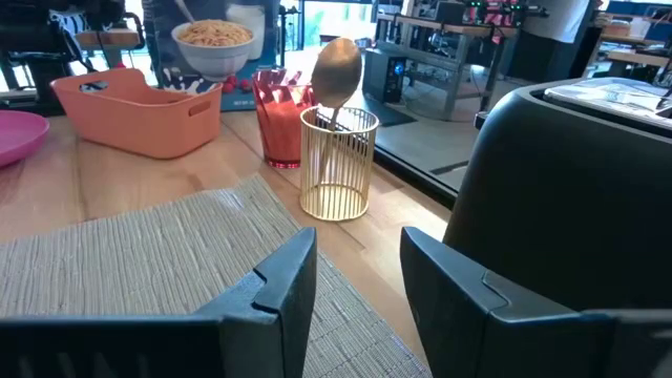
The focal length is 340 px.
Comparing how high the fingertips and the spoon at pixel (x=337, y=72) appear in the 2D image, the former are lower.
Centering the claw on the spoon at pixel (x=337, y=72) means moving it 8 mm to the left and 45 mm up.
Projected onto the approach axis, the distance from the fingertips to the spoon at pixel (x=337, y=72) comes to 213 mm.
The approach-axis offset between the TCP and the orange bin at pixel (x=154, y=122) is 339 mm.
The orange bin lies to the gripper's left.
